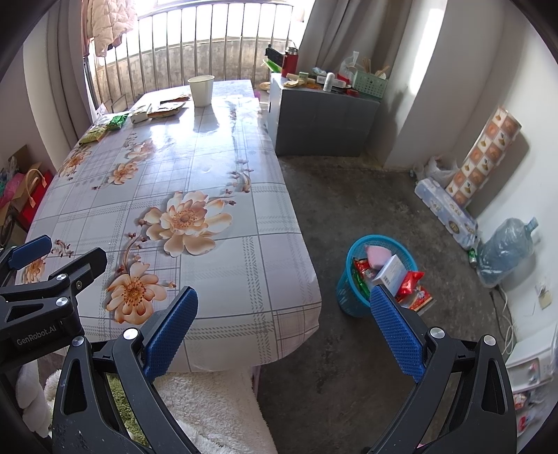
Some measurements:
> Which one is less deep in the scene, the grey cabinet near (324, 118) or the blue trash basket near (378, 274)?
The blue trash basket.
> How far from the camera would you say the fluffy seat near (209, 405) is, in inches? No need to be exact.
~7 inches.
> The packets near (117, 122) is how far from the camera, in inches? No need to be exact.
~16 inches.
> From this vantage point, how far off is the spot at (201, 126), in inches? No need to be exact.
~17 inches.
